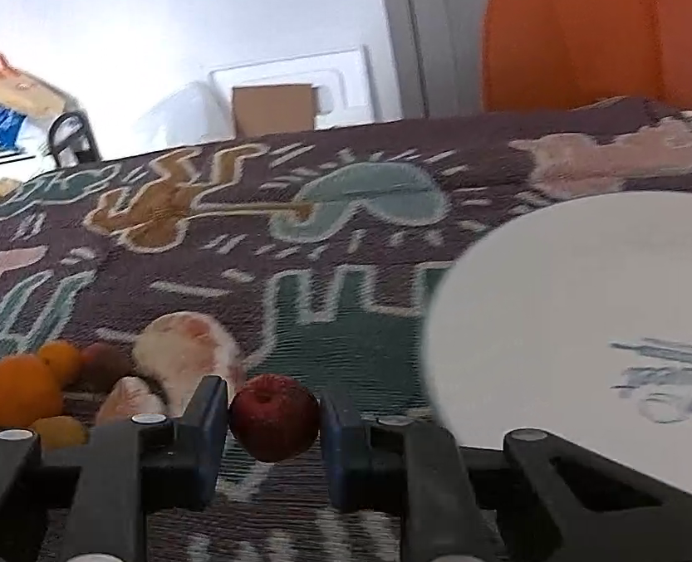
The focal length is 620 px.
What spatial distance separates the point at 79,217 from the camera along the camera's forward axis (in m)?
0.464

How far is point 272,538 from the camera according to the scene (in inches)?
8.17

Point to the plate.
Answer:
(668, 368)

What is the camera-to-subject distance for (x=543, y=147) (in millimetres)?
430

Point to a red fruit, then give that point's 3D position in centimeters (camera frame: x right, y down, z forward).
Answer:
[274, 413], at (-1.3, 2.6, 11.7)

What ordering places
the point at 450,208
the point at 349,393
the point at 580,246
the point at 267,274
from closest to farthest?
the point at 349,393 < the point at 580,246 < the point at 267,274 < the point at 450,208

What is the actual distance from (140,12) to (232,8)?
290 millimetres

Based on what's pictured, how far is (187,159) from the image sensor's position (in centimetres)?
53.2

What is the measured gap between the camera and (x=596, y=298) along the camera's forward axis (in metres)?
0.270

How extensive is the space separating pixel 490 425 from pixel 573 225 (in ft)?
0.414

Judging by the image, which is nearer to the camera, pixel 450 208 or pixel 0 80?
pixel 450 208

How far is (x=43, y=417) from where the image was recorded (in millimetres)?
252

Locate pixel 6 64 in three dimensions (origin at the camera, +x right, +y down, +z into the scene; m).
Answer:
(-1.125, -0.721, 1.758)

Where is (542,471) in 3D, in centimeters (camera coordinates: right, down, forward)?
(2.8, 2.6, 8.1)

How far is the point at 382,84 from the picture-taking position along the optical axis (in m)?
1.691

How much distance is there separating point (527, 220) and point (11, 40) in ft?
6.648

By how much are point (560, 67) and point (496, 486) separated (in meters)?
0.677

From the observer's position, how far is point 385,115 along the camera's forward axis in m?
1.738

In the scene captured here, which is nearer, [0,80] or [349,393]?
[349,393]
